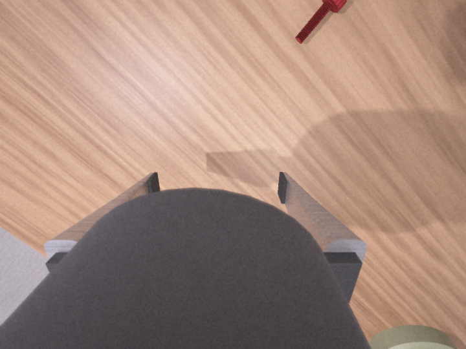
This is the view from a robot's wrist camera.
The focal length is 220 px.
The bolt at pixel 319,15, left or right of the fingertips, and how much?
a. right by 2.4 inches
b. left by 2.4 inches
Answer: a
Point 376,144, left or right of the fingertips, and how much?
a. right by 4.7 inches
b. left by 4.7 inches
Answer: a
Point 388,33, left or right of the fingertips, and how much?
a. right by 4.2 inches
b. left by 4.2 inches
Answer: a
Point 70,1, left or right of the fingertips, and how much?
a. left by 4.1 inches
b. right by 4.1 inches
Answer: a
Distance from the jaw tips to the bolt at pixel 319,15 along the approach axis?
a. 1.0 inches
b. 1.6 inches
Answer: a
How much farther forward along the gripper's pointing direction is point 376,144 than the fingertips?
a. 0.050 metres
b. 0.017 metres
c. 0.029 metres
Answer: c
